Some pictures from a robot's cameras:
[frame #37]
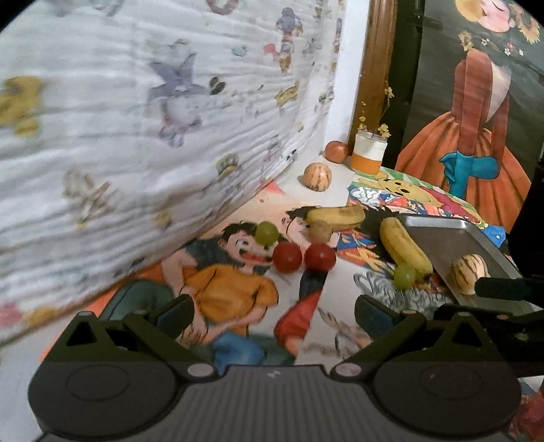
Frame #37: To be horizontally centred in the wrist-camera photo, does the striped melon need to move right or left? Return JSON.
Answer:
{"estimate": "left"}
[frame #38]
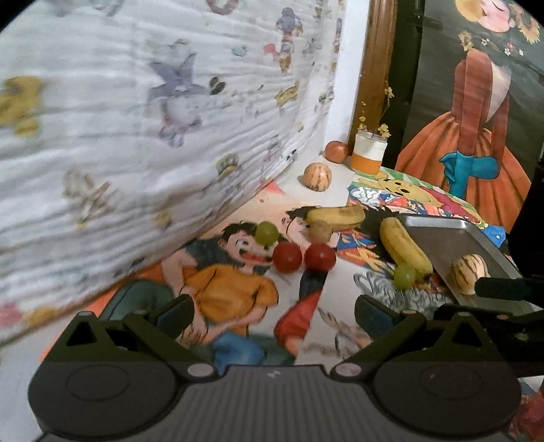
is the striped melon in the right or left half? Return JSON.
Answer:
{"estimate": "right"}
